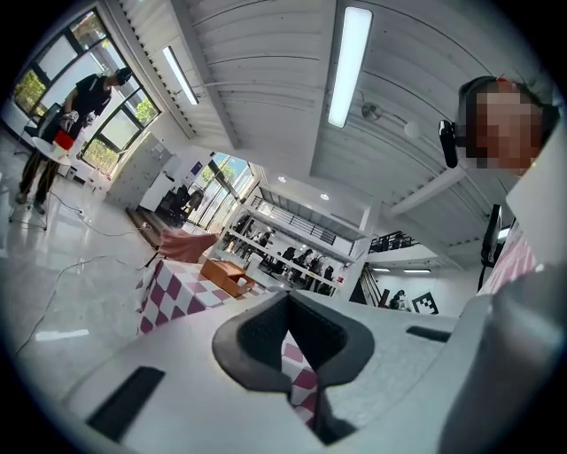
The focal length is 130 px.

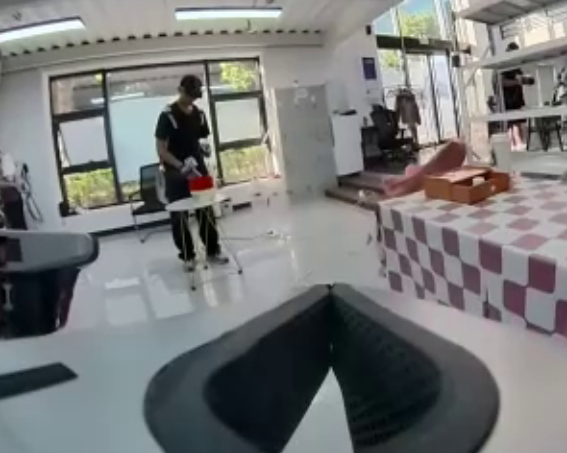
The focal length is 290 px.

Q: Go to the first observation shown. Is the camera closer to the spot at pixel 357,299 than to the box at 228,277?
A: No.
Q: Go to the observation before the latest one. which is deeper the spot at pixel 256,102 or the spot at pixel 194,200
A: The spot at pixel 194,200.
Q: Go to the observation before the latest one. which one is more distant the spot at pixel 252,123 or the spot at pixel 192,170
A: The spot at pixel 192,170.
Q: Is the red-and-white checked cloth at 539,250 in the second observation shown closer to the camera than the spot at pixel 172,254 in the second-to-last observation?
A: Yes.
